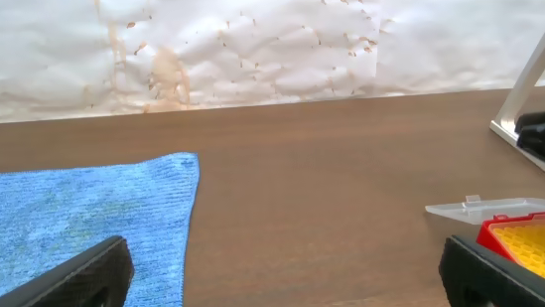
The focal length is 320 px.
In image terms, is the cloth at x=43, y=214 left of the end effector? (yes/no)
Yes
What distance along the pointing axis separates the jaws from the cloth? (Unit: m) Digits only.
0.195
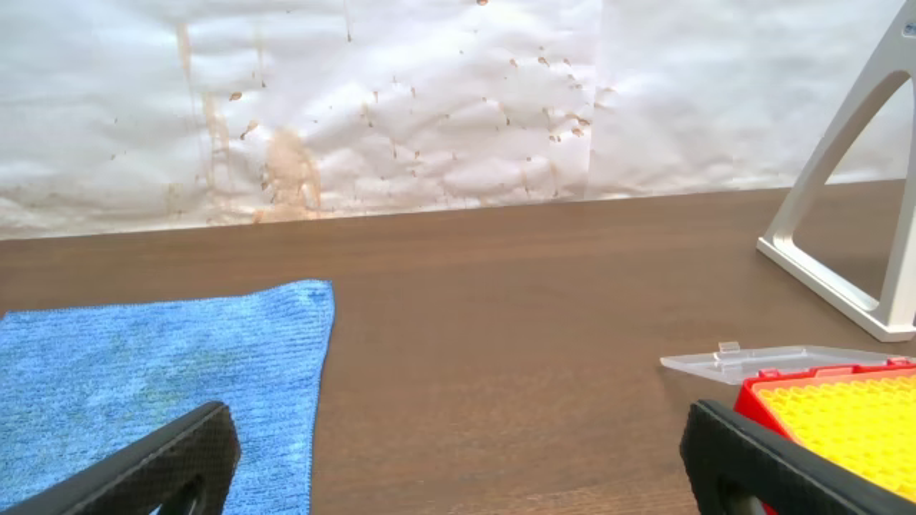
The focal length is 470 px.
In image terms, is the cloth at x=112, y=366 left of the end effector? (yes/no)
Yes
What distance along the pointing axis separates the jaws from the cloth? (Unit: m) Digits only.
0.197
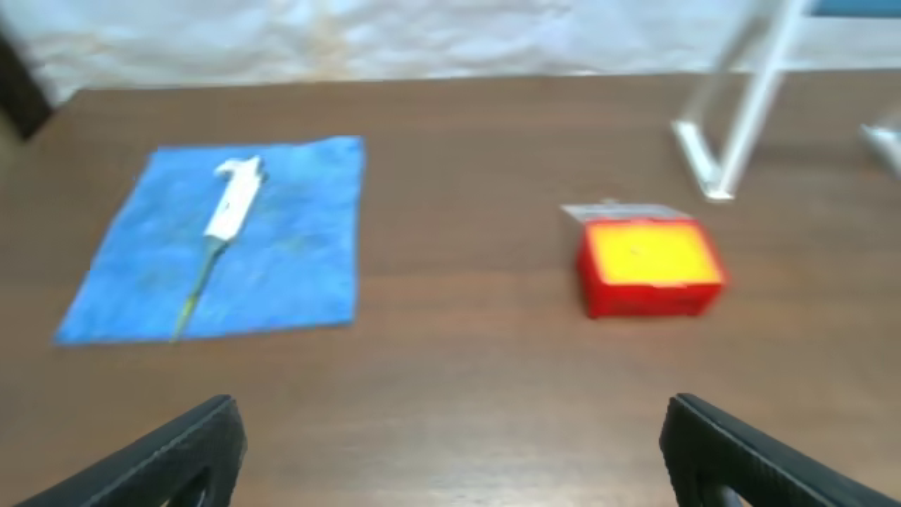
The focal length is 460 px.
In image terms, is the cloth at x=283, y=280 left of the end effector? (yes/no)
Yes
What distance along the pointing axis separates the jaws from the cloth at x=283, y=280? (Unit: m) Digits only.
0.349
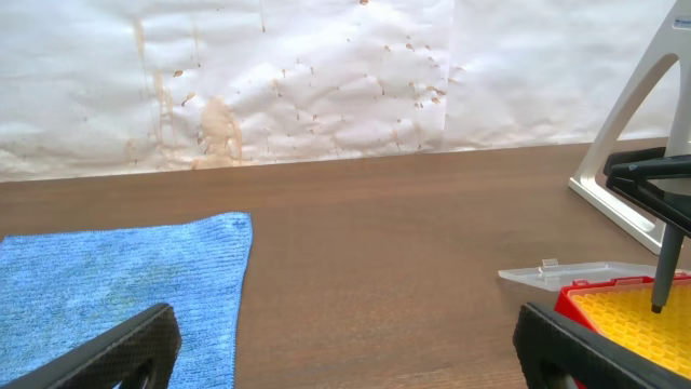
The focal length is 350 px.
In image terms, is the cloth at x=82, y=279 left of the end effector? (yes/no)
Yes
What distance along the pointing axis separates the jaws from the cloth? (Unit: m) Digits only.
0.195
